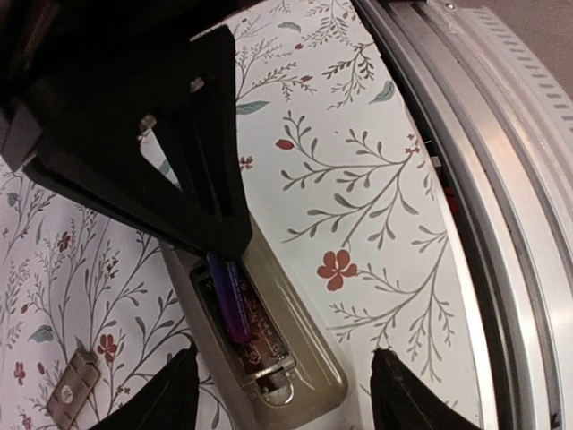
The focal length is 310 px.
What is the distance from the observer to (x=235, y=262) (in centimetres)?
11.4

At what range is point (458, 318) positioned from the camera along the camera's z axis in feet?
0.381

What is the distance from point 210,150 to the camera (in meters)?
0.101

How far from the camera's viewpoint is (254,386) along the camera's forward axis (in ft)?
0.336

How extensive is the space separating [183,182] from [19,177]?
0.259 m

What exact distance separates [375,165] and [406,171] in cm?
1.7

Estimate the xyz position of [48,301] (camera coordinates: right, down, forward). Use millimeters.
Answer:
(-159, 61, 158)

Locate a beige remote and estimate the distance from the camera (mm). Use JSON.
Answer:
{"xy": [300, 327], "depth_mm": 110}

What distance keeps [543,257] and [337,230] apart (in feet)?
0.368

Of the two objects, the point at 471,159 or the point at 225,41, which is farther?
the point at 471,159

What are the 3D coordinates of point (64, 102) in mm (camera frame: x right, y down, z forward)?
(-41, -20, 45)

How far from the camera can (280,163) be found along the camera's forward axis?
0.170 metres

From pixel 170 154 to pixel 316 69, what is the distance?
139 mm

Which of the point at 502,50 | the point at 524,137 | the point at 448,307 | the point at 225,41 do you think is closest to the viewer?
the point at 225,41

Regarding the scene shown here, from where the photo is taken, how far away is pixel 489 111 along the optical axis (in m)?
0.162

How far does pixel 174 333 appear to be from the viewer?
0.137 meters

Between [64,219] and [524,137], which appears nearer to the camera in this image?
[524,137]

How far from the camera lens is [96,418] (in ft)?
0.393
